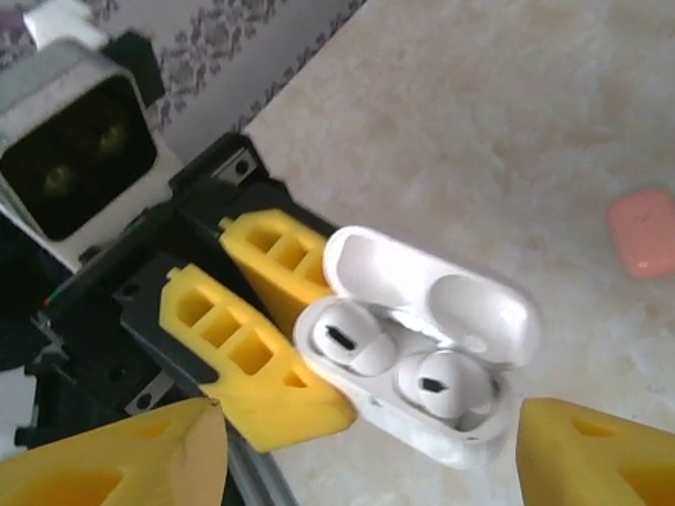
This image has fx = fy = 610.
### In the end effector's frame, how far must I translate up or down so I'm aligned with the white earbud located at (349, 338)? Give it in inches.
1 in down

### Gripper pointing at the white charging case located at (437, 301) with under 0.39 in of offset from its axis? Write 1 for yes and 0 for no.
0

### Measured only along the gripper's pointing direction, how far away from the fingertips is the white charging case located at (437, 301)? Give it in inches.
2 in

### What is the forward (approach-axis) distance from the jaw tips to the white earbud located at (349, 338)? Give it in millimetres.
51 mm

